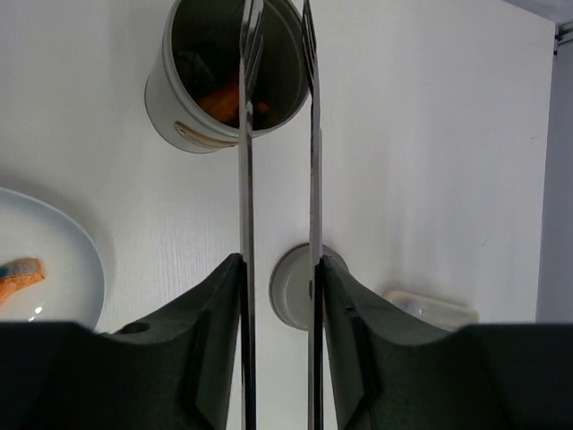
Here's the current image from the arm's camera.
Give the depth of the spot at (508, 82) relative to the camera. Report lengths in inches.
23.4 in
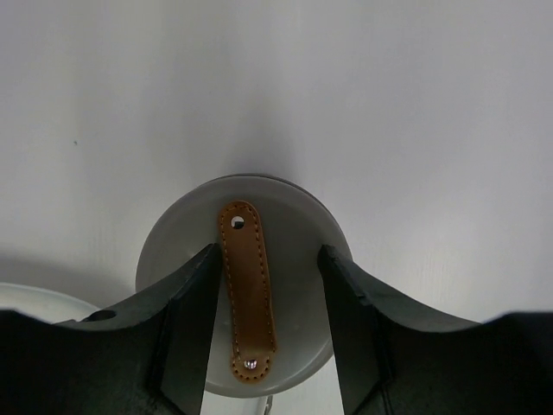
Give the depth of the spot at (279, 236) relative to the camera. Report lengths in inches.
5.9 in
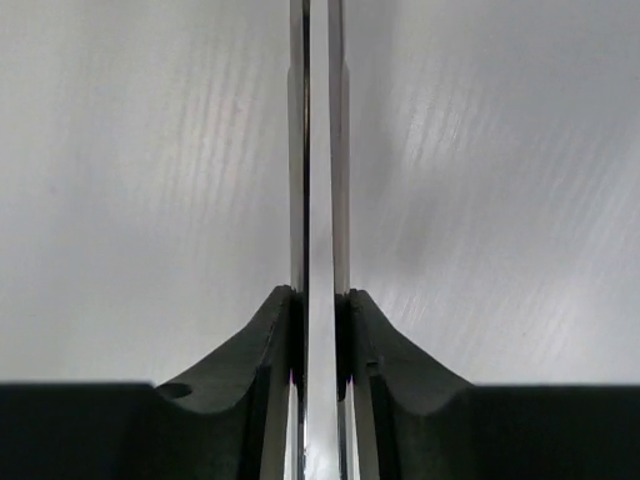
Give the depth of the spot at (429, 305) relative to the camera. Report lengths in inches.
6.9 in
